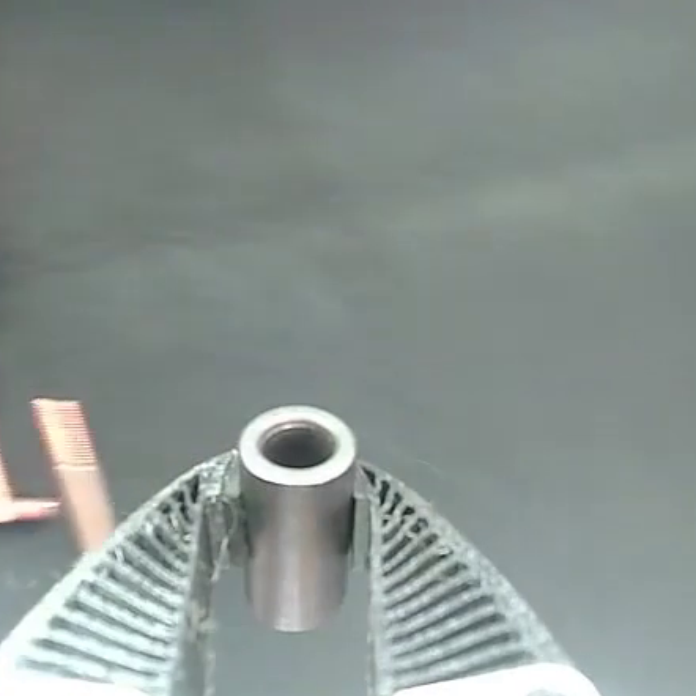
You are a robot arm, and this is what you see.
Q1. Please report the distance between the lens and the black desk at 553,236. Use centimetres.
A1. Around 32.7 centimetres.

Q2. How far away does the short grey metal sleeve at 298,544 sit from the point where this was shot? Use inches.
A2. 4.8 inches.

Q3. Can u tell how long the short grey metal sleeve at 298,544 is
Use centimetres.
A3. close to 4.3 centimetres

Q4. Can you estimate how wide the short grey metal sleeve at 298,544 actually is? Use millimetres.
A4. 19 millimetres wide.

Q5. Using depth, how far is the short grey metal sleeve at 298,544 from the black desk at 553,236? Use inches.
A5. Straight line: 9.9 inches.

